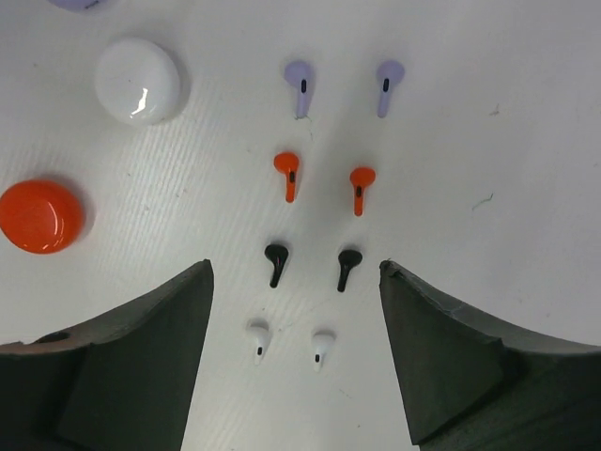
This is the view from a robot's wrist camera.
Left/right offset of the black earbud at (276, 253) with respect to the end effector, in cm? Close to 1.4 cm left.
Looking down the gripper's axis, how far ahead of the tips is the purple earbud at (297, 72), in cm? Close to 13.2 cm.
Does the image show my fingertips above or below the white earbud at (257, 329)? In the image, the fingertips are above the white earbud at (257, 329).
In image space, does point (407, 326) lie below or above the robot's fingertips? In the image, point (407, 326) is below the robot's fingertips.
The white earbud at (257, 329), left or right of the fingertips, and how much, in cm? Best guess: 2.9 cm left.
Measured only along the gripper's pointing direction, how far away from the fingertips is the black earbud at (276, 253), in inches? 2.5 in in the pointing direction.
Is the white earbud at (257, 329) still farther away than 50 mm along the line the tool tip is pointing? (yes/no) no
